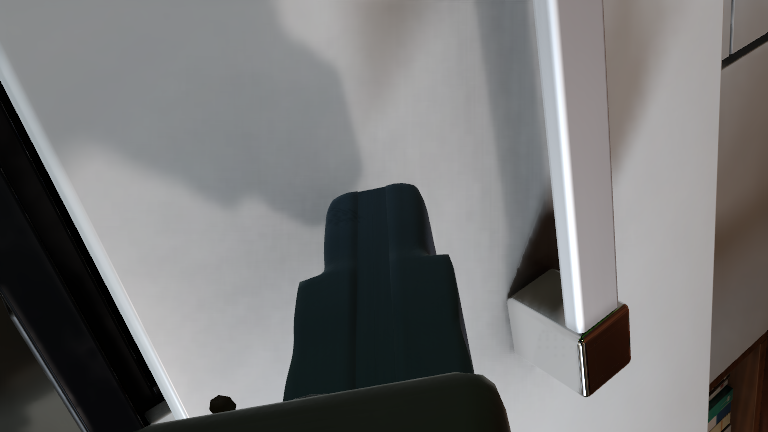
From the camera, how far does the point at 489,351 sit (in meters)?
0.228

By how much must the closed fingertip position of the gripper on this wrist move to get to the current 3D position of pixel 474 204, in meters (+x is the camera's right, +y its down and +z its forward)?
(0.025, -0.009, 0.044)

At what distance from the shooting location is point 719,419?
1.270 metres

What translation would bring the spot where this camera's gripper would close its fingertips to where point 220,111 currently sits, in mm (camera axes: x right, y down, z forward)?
(-34, -27, -10)

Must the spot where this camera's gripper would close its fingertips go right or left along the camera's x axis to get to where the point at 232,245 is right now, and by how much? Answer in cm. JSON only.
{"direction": "left", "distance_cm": 3.4}

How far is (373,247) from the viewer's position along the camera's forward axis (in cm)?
13.1

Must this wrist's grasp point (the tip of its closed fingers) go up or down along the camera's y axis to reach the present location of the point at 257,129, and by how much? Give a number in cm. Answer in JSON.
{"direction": "up", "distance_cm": 2.4}

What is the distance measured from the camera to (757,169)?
85.4 centimetres

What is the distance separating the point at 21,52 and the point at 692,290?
10.42 inches

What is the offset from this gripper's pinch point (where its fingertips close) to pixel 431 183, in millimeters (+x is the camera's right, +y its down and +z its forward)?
(12, -14, 31)

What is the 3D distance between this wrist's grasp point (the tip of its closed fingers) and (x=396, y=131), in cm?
3.3

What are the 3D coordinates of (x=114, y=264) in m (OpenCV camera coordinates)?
(-0.055, 0.010, 0.145)

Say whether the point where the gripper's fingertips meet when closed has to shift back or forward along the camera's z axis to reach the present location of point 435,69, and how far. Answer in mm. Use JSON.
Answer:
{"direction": "forward", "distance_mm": 20}

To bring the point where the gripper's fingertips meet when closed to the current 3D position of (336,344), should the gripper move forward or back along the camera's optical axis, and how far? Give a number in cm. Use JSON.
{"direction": "back", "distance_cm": 4.9}

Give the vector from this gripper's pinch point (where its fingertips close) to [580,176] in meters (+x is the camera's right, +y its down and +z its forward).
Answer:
(0.049, -0.016, 0.021)

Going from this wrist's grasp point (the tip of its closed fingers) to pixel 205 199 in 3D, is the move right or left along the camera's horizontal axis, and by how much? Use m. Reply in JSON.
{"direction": "left", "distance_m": 0.039}

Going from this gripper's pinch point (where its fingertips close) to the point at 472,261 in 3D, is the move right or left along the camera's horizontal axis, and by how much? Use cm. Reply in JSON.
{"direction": "right", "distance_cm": 2.6}

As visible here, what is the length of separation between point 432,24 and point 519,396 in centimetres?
13.6

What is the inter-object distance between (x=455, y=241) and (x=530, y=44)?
0.191 feet

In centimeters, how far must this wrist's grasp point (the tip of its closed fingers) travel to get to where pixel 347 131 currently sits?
2.9
